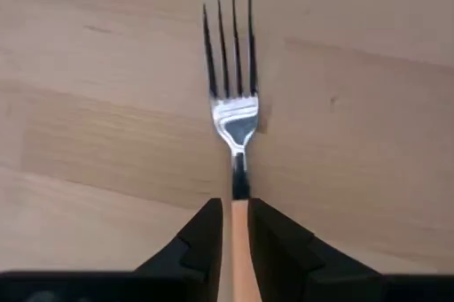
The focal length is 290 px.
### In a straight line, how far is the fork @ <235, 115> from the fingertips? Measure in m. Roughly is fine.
0.05 m away.

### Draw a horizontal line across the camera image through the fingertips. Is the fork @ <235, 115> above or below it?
In the camera image, the fork @ <235, 115> is above the fingertips.

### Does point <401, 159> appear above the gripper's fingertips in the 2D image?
Yes.

